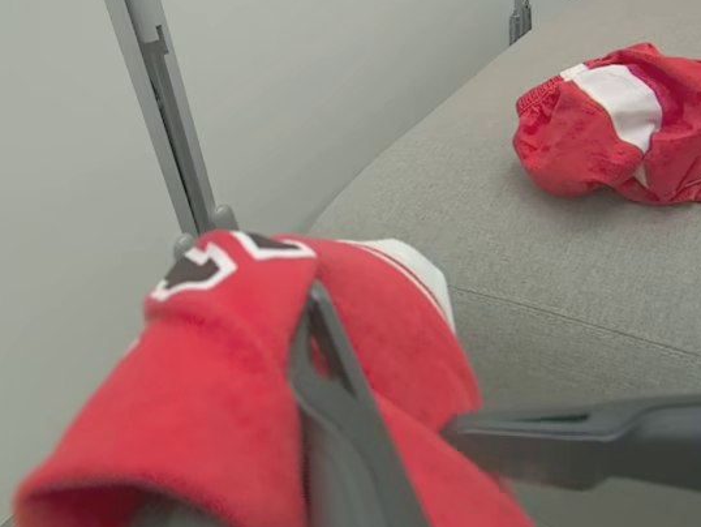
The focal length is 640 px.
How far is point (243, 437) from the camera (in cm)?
7.0
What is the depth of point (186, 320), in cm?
8.5
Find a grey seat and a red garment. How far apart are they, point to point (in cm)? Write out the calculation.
Grey seat: pixel (600, 282), depth ≈ 45.9 cm
Red garment: pixel (618, 121), depth ≈ 46.5 cm
Gap in the image plane ≈ 11.9 cm
Depth gap = 46.5 - 45.9 = 0.6 cm
Distance = √(gap in the image plane² + depth gap²) = √(11.9² + 0.6²) = 11.9 cm
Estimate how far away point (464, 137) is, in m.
0.67
